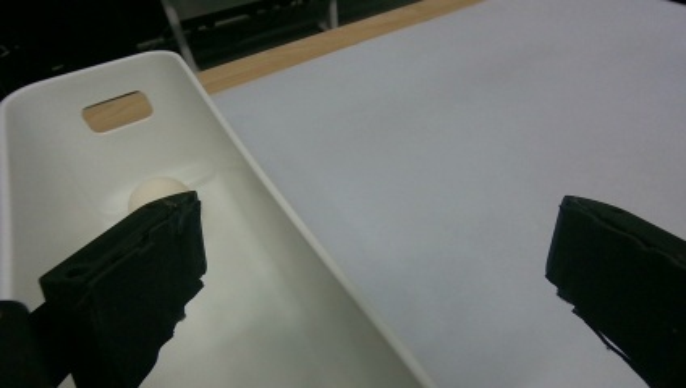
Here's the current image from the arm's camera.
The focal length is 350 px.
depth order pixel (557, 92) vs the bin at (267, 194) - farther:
pixel (557, 92)
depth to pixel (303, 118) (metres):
0.331
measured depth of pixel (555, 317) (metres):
0.195
